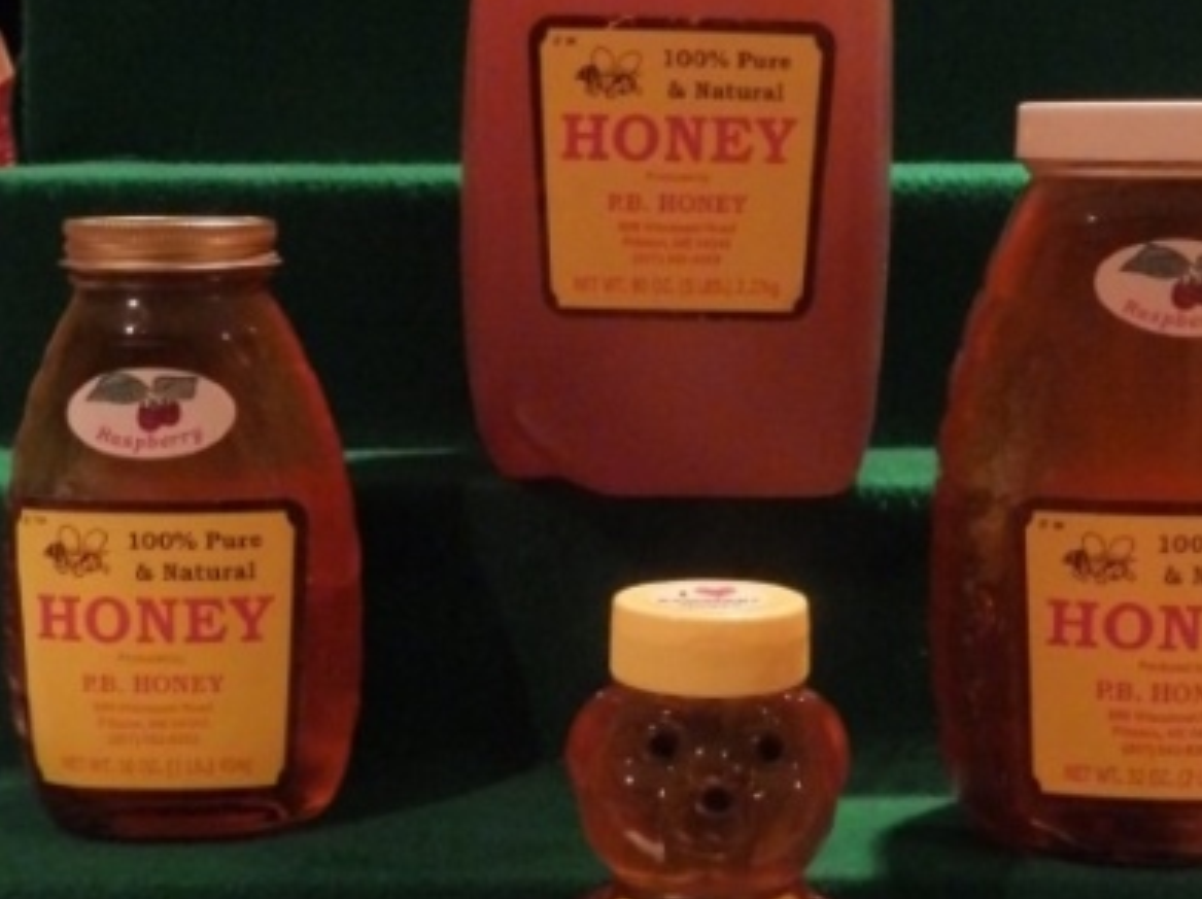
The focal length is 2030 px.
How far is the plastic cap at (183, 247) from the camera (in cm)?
46.7
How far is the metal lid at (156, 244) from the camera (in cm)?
46.7
